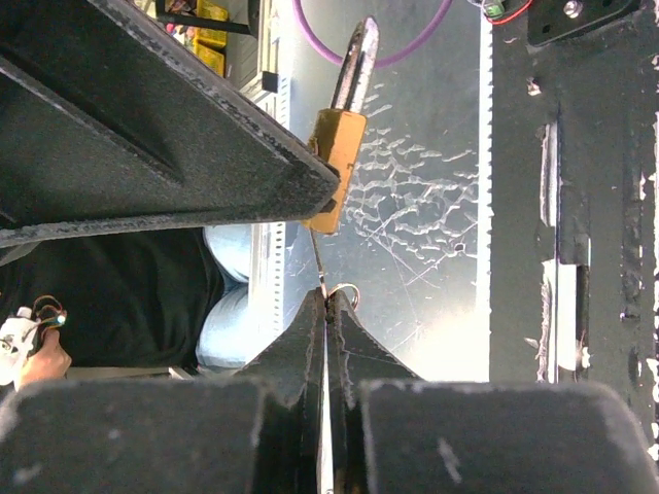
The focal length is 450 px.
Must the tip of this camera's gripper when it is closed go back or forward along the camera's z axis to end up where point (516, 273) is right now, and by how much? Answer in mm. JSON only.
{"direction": "forward", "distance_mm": 180}

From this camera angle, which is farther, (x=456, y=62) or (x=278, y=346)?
(x=456, y=62)

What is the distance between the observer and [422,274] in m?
0.409

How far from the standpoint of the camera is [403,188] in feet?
1.429

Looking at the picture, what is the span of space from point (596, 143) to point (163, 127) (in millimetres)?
284

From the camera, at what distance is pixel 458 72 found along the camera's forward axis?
1.257 feet

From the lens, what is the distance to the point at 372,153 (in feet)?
1.574

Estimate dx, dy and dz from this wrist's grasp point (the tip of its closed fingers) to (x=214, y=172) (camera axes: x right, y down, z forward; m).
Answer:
(-0.026, -0.035, -0.046)

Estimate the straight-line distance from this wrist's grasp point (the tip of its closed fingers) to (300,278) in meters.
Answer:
0.452

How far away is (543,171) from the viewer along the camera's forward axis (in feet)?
1.030

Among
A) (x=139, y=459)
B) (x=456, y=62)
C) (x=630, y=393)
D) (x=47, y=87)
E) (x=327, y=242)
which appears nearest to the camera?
(x=139, y=459)

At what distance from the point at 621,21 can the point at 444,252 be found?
0.203m

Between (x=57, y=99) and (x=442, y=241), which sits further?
(x=442, y=241)

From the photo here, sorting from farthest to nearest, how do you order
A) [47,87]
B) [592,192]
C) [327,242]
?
1. [327,242]
2. [592,192]
3. [47,87]

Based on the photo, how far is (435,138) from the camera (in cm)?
40.4

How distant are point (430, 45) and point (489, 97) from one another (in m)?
0.094

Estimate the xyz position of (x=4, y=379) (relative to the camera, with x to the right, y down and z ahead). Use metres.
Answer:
(-0.578, 0.235, 0.787)

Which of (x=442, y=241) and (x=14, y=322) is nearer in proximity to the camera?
(x=442, y=241)

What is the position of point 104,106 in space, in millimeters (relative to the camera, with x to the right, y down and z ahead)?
(-49, -31, 97)

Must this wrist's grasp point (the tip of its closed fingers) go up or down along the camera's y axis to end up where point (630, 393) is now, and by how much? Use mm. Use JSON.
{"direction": "down", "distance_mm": 71}

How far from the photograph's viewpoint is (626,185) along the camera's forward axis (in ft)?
0.889

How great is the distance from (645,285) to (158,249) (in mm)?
847

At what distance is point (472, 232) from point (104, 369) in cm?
85.1

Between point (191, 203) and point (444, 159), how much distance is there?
32.5 centimetres

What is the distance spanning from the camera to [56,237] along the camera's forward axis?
0.100 meters

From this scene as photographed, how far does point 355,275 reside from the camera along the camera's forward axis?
0.495 m

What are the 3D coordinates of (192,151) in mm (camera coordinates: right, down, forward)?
(-31, -22, 101)
